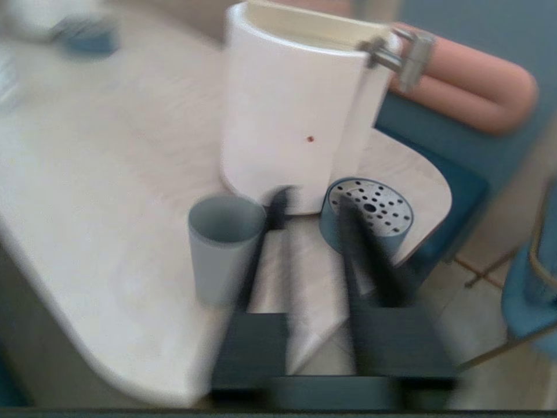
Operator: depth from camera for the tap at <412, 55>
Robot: ~15.6 inches
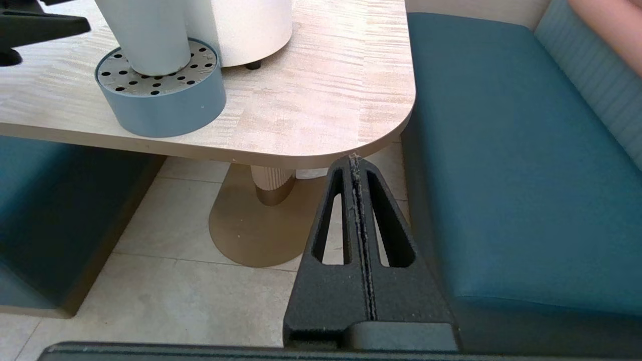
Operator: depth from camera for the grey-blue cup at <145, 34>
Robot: ~11.5 inches
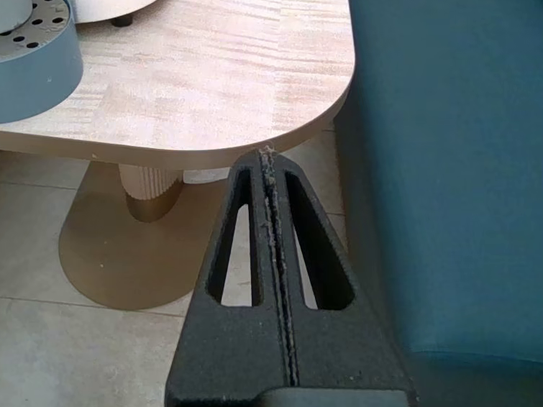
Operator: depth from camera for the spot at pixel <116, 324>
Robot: ~36.9 inches
